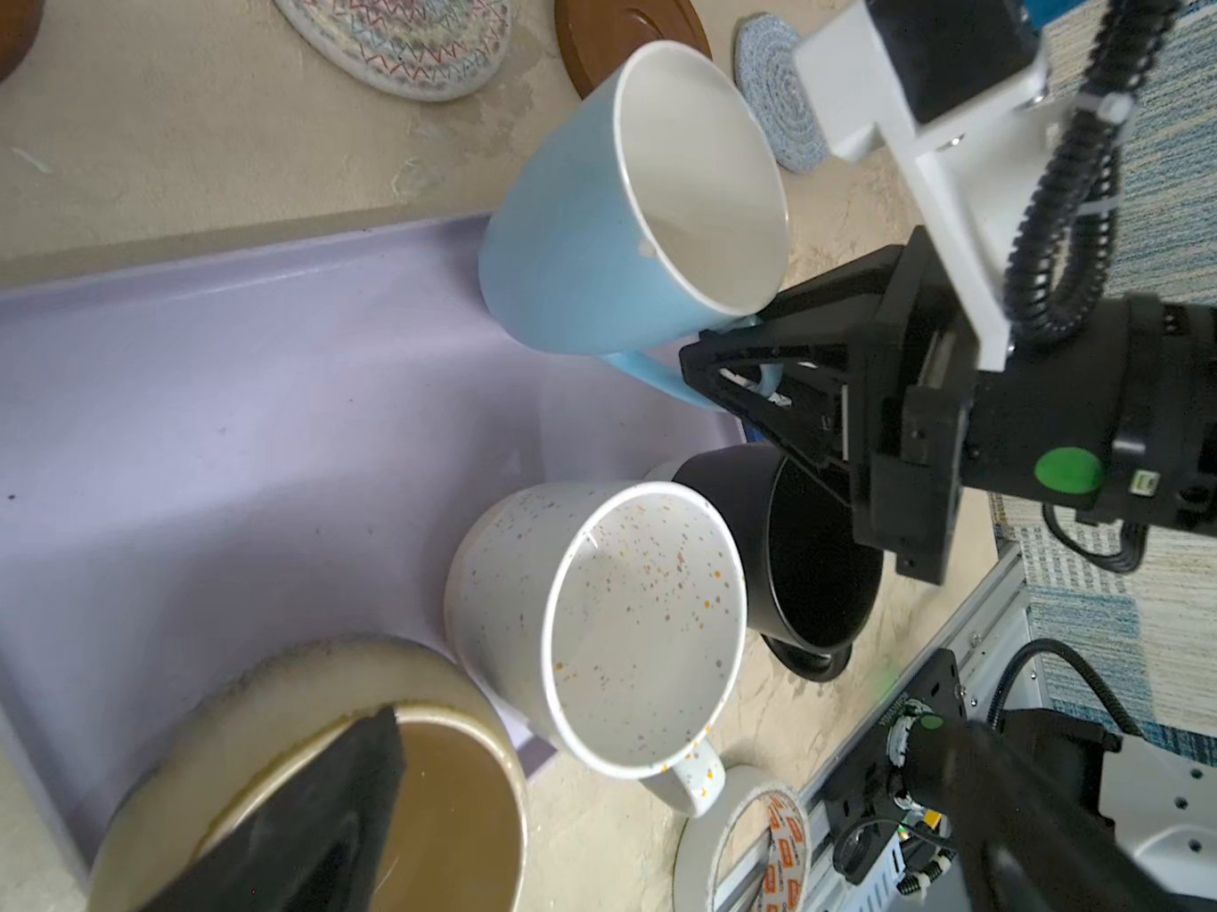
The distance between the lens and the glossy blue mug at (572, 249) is 18.8 centimeters.
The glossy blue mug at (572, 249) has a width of 8.9 centimeters.
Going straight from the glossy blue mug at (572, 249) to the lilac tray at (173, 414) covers 14.0 centimeters.
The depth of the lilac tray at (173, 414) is 19.6 centimeters.
